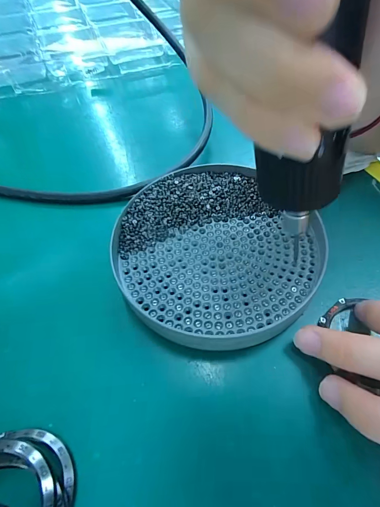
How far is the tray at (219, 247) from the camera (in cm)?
16.6
